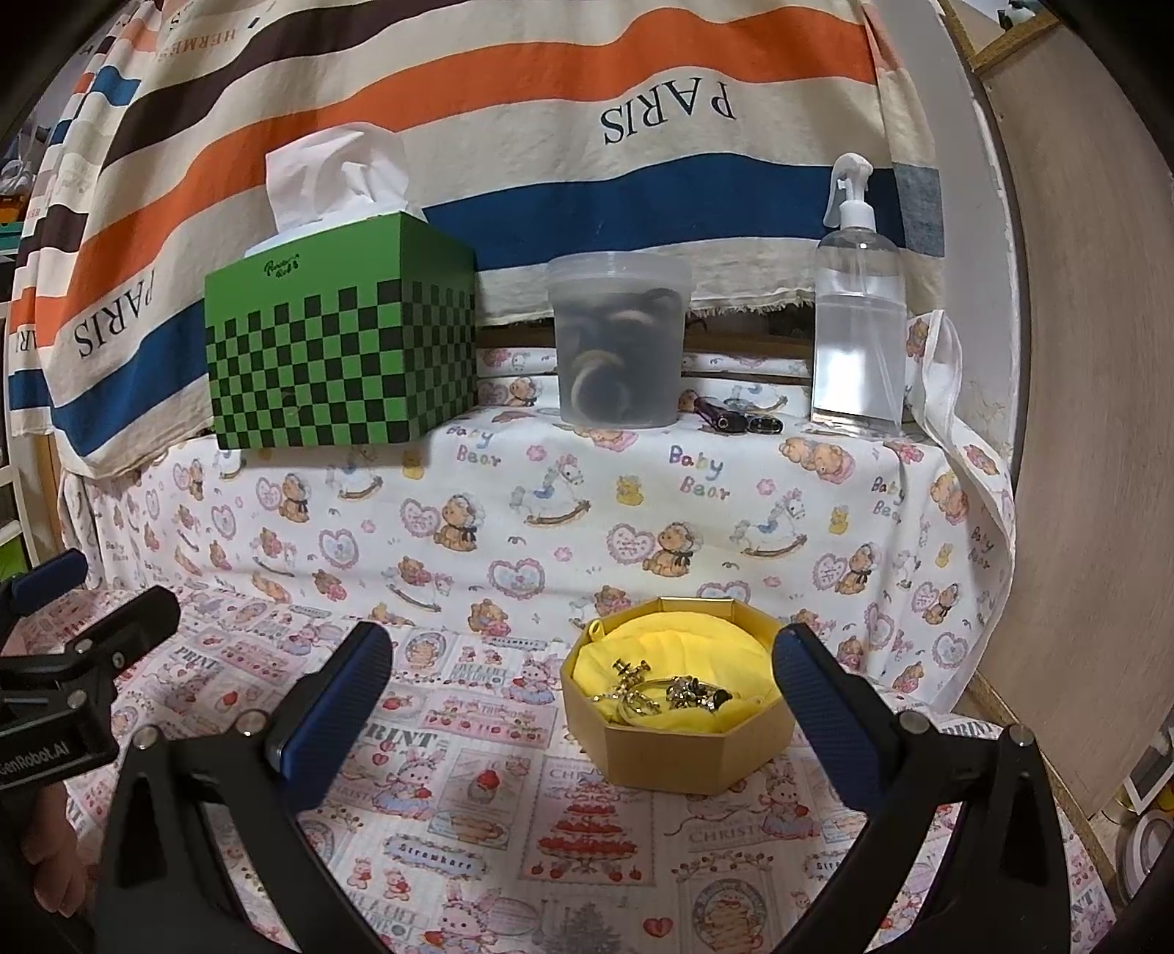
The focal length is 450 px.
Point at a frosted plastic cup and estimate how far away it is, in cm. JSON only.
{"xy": [621, 306], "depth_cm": 24.0}
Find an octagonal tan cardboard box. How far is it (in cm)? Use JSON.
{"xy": [695, 763], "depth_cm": 16.2}
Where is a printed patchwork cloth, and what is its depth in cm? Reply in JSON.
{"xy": [467, 823], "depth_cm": 15.4}
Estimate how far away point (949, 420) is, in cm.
22.1
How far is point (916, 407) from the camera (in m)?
0.248
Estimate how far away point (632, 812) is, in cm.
16.3
